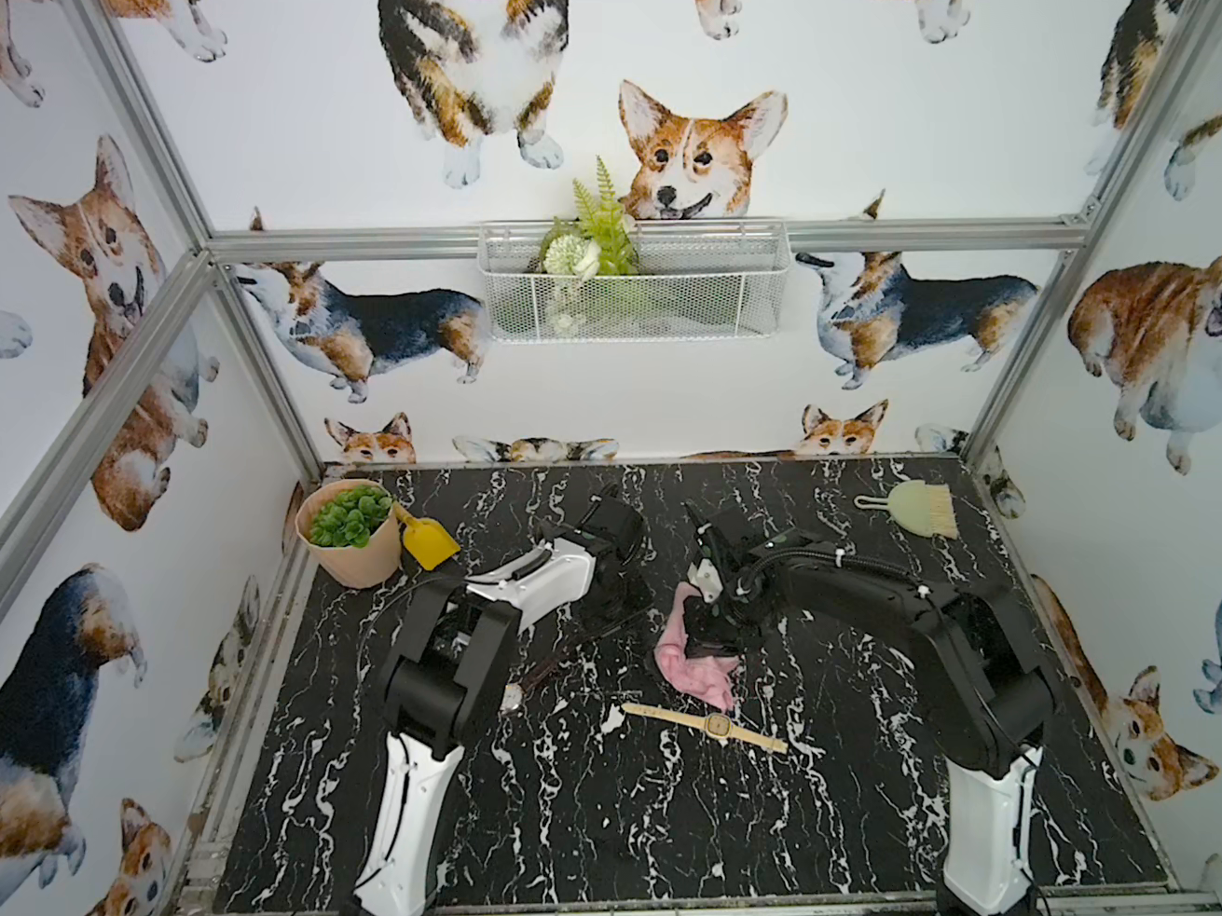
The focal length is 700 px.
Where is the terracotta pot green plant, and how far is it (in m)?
(352, 528), 0.966 m
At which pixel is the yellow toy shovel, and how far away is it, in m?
(431, 546), 1.118 m
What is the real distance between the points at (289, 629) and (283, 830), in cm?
31.3
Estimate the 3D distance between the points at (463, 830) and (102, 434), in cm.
59.1
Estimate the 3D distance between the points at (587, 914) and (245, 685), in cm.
60.1
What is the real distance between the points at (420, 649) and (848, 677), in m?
0.630
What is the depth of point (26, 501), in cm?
63.4
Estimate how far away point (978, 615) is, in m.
0.576
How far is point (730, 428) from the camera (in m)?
1.240
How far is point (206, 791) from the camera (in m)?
0.928
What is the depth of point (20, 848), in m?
0.636
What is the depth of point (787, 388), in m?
1.177
